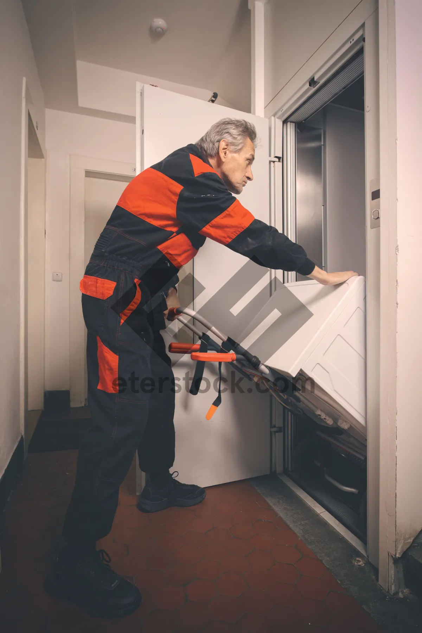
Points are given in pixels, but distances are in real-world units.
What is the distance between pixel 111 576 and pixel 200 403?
2.63ft

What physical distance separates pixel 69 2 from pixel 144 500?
9.20 ft

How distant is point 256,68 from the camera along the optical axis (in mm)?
2055

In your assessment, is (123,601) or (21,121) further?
(21,121)

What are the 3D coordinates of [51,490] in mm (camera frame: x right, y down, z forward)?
(-823, 897, 1788)

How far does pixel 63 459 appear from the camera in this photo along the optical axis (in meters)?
2.14

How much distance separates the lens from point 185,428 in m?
1.73

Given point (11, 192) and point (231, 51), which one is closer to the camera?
point (11, 192)

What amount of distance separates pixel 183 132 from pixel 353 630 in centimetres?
203

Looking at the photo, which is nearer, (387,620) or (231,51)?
(387,620)

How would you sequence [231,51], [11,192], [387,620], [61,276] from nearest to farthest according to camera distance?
[387,620] → [11,192] → [231,51] → [61,276]

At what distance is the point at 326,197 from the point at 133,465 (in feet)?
6.73

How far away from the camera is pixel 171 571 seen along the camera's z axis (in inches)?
48.9

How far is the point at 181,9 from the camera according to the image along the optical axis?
7.72 feet

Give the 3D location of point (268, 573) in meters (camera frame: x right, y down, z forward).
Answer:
(0.21, 0.92, 1.24)

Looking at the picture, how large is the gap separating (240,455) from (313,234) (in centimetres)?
134

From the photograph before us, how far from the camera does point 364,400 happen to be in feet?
4.24

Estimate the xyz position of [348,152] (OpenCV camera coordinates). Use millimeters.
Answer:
(907, -1084, 2289)

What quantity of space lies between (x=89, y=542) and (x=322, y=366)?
0.94 meters

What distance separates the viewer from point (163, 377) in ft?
5.18

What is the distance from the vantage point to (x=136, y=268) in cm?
118

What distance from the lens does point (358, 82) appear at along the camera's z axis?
6.90ft

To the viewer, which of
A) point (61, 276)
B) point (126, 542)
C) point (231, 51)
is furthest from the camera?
point (61, 276)
